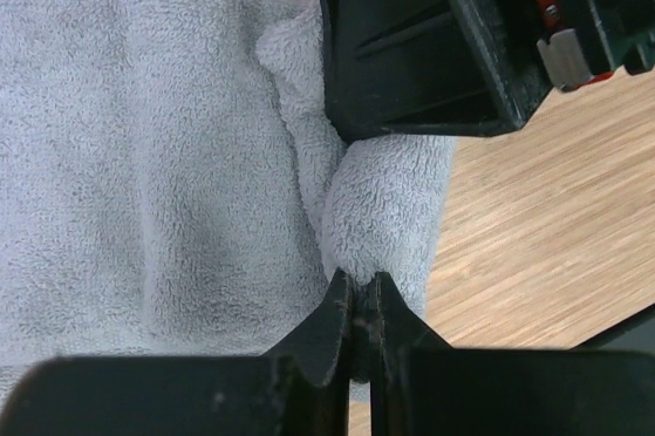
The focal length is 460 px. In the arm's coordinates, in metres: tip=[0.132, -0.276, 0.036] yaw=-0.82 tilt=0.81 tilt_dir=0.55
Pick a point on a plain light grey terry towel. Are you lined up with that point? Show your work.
Plain light grey terry towel: pixel (185, 202)
Spot straight below the gripper: (355, 273)
Offset right in the image ≈ -0.056 m
Offset up in the image ≈ 0.026 m
Image right, in the arm's axes = (cos(yaw), sin(yaw)) = (cos(-0.82), sin(-0.82)) = (0.682, -0.731)
Image up, in the arm's axes = (-sin(yaw), cos(yaw)) = (0.731, 0.682)
Move = offset right × image right + offset up × image up = -0.056 × (0.682, -0.731) + 0.026 × (0.731, 0.682) = (-0.019, 0.059) m
Target = tip + move = (0.132, -0.276) + (-0.019, 0.059) = (0.113, -0.217) m
Distance to move = √((-0.019)² + 0.059²) = 0.062 m
Lined up (within 0.02 m)? 0.062 ≥ 0.02, so no
